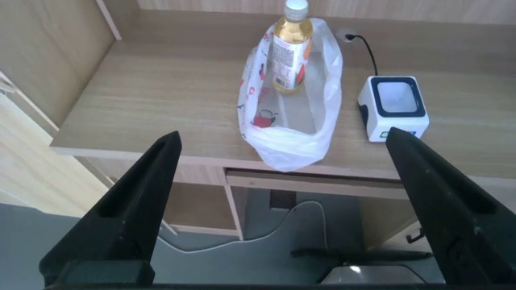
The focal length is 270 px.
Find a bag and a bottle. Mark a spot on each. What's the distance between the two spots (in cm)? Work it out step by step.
Bag: at (280, 139), depth ≈ 41.2 cm
Bottle: at (293, 29), depth ≈ 45.9 cm
Offset across the image ≈ 19.5 cm
Depth offset = 45.9 − 41.2 = 4.7 cm
Distance = √(offset across the image² + depth offset²) = √(19.5² + 4.7²) = 20.1 cm
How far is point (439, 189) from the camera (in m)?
0.092
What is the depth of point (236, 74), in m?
0.607
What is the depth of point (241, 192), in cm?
87.7
